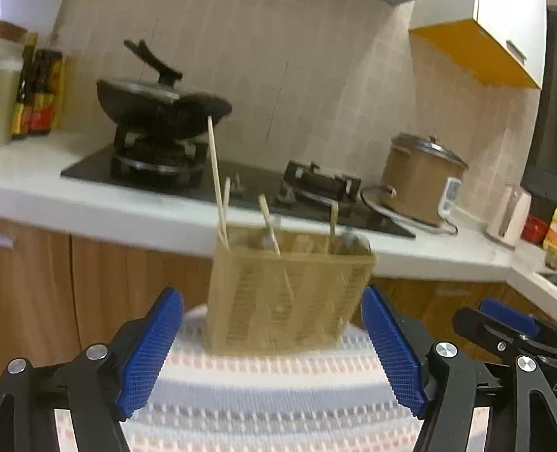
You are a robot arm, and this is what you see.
Query: which is nearer, the spot at (324,251) or the spot at (203,39)
Result: the spot at (324,251)
Query: What is the distance between the camera and the spot at (110,178)? [inches]
Result: about 17.7 inches
Query: Pick the farther one: the spot at (207,145) or the spot at (337,136).
Result: the spot at (337,136)
Query: Tell me the distance from the camera to the spot at (169,378). [inches]
Result: about 11.0 inches
Query: Range to the spot at (407,64)? [inches]
Result: about 39.2 inches
Query: distance between the spot at (169,378) and the spot at (110,178)? [inches]
Result: about 13.5 inches
Query: Length of the straight line joining the spot at (207,145) and the spot at (324,251)? [inches]
Result: about 16.8 inches
Query: Checking: how far is the spot at (337,136) from the spot at (407,64)? [inches]
Result: about 17.2 inches
